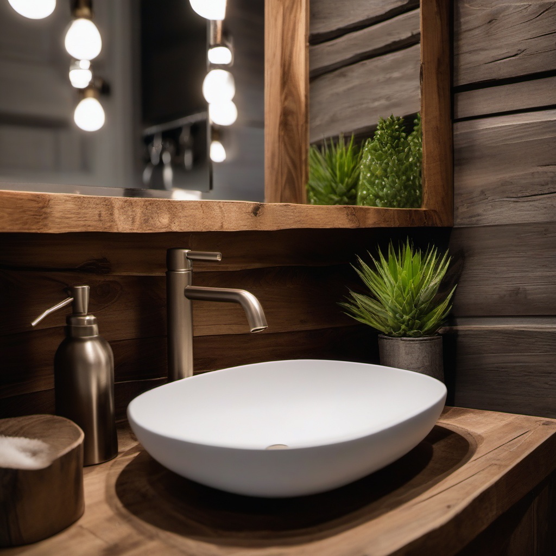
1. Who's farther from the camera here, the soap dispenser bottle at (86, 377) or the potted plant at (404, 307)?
potted plant
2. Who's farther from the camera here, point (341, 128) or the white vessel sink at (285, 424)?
point (341, 128)
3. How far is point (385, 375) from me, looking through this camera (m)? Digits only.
1.116
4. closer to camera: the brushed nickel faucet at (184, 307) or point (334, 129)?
brushed nickel faucet at (184, 307)
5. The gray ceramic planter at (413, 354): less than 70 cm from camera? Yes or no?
no
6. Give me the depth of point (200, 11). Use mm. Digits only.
1243
